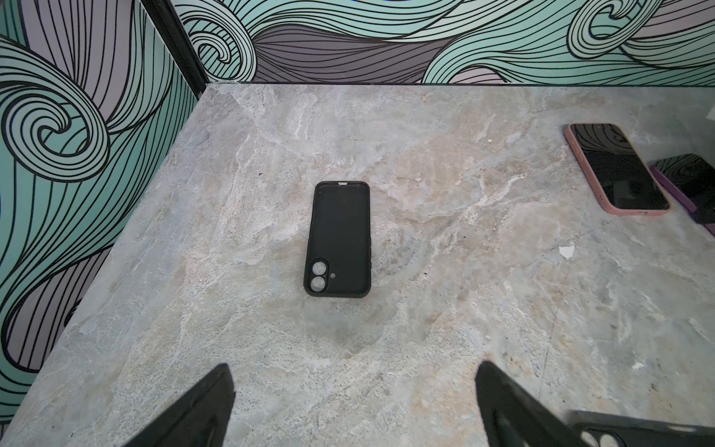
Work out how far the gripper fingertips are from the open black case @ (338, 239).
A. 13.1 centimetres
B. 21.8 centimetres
B
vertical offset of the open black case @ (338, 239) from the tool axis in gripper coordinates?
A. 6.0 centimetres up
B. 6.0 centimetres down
B
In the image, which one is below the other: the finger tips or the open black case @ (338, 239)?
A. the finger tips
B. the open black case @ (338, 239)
A
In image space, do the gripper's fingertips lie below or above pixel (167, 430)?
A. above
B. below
A
